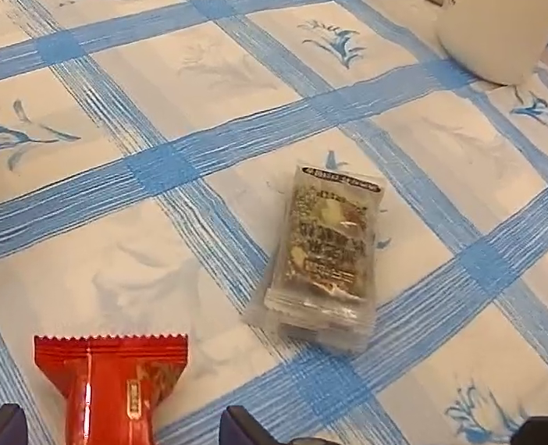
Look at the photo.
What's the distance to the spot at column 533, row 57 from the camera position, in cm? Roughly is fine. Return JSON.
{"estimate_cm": 38}

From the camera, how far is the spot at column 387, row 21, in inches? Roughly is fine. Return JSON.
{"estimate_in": 16}

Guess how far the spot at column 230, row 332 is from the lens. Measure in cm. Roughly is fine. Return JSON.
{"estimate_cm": 22}

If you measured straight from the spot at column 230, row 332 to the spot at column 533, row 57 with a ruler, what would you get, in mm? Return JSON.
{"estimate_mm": 308}

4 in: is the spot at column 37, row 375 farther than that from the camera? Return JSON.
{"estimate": true}

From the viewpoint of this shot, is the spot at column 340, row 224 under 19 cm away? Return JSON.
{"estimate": false}

